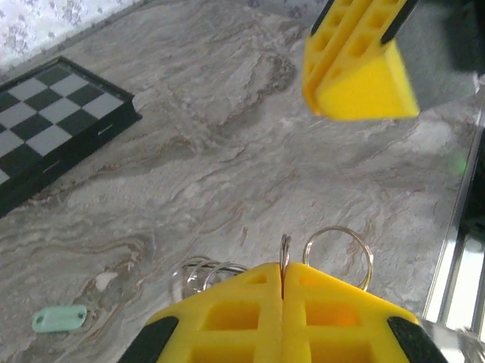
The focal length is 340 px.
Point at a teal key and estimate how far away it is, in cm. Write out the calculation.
Position in the image: (52, 319)
Opposite edges: (32, 320), (86, 316)
Size in pixels = sqrt((86 - 32)**2 + (320 - 316)**2) = 54 px
Actual size ~ 4.9 cm
Distance from the camera = focal length * actual size / size in pixels = 340 * 4.9 / 54 = 30.9 cm
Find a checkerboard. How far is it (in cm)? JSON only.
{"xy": [60, 105], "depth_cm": 45.4}
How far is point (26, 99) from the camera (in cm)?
46.2
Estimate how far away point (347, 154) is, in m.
0.451
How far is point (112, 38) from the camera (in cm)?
64.6
